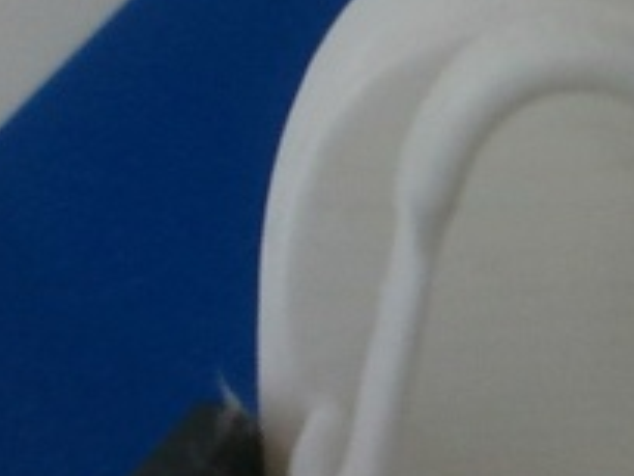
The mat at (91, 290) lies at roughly two hundred seventeen millimetres from the camera.
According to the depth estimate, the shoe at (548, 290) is one hundred thirty-eight millimetres from the camera.
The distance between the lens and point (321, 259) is one hundred forty-six millimetres.
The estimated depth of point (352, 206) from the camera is one hundred forty-seven millimetres.
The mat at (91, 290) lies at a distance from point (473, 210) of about ninety-two millimetres.
